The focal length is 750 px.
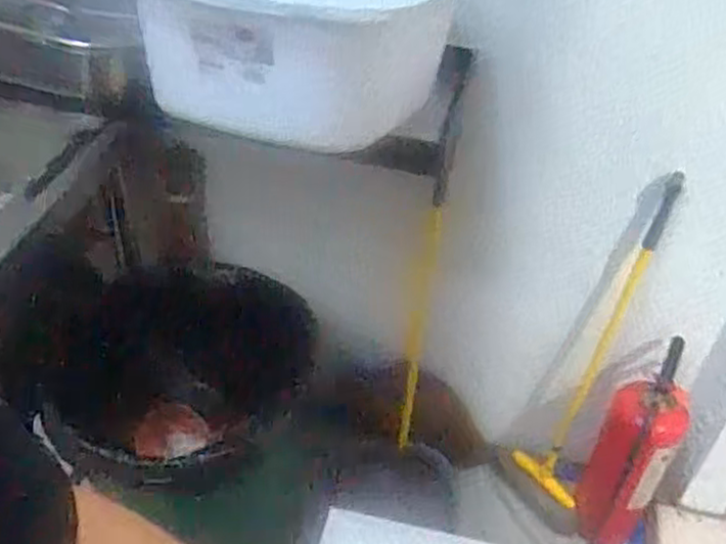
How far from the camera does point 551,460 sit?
1.55 metres

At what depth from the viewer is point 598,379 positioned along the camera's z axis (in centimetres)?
146.0

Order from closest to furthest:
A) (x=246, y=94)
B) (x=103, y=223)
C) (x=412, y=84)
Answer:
(x=246, y=94)
(x=412, y=84)
(x=103, y=223)

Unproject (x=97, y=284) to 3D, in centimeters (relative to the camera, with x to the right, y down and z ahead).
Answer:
(-48.4, 2.3, 137.3)

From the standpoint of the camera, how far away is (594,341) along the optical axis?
1.42 meters

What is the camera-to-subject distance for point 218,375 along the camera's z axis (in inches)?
57.73

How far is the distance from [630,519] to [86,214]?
46.39 inches

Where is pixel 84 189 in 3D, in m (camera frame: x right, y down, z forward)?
(-0.457, -0.135, 1.235)

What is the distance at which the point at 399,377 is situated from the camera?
174.9 cm

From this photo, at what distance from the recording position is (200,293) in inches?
55.28

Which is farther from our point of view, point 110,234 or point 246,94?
point 110,234

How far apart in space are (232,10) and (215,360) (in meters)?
0.85

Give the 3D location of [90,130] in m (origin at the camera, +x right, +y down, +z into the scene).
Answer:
(-0.408, -0.212, 1.128)

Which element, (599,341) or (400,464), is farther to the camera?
(400,464)

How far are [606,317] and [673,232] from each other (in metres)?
0.23

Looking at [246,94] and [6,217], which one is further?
[6,217]

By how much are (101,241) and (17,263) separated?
15.1 cm

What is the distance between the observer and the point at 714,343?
1.33 meters

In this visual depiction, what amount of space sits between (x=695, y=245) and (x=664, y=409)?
0.29 metres

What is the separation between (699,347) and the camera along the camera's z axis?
1.35m

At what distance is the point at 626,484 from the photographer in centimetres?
135.0

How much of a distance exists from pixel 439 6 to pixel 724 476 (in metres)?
1.06

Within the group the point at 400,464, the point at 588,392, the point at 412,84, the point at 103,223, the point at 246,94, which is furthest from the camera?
the point at 400,464
